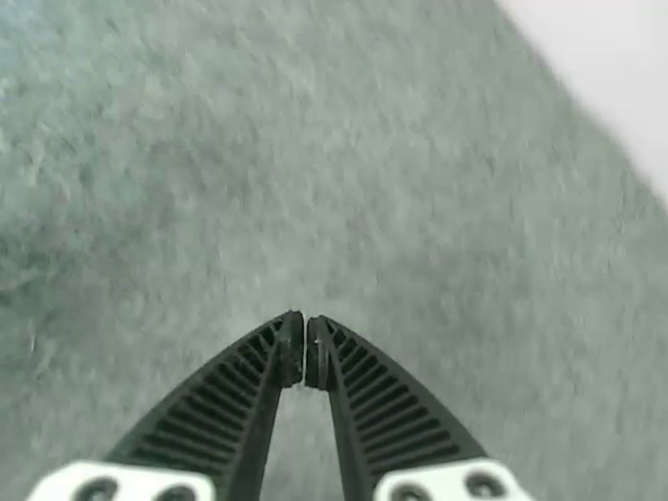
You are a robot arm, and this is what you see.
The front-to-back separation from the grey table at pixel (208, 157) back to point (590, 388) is 83mm.
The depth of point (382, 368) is 104mm.
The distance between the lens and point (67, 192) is 260mm.
